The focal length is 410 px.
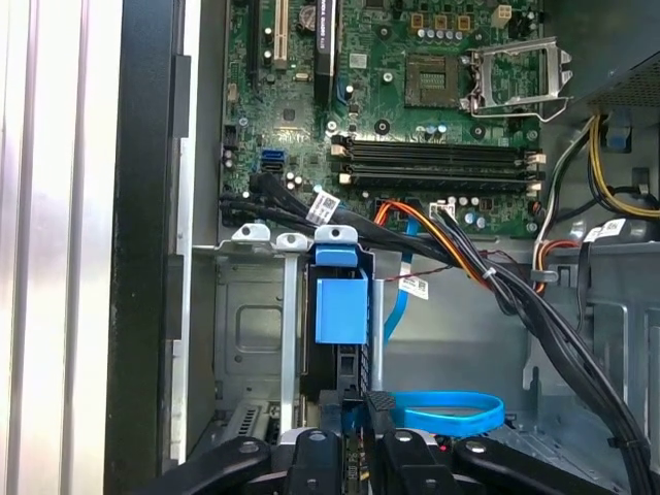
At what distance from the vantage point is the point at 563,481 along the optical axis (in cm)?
9.5

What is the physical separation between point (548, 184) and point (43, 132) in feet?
1.31

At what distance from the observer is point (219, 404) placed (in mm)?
311

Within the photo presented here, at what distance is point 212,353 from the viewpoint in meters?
0.30

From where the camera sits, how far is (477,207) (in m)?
0.31

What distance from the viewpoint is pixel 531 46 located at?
30.3 centimetres

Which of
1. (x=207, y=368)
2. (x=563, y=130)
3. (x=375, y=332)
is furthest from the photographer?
(x=563, y=130)

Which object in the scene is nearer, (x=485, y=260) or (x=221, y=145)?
(x=485, y=260)

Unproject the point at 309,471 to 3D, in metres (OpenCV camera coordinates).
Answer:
(-0.004, 0.050, 0.094)

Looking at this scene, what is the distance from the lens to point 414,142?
1.007 feet

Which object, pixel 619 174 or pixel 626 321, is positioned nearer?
pixel 626 321

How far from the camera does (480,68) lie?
12.28 inches

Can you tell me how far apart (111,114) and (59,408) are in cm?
23.1

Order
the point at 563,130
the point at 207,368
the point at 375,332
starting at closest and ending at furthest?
the point at 375,332 → the point at 207,368 → the point at 563,130

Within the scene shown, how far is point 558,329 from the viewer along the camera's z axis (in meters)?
0.23

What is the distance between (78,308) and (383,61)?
0.30 m

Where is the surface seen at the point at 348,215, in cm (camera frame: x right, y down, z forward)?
(1.2, -2.3, 24.2)

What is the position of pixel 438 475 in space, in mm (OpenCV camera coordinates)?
(25, 50, 91)

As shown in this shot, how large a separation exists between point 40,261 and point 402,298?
0.904 ft

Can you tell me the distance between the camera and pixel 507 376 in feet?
1.08

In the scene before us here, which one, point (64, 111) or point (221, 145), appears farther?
point (64, 111)

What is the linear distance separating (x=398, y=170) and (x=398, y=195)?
0.02 m

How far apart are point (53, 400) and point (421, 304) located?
0.29 m
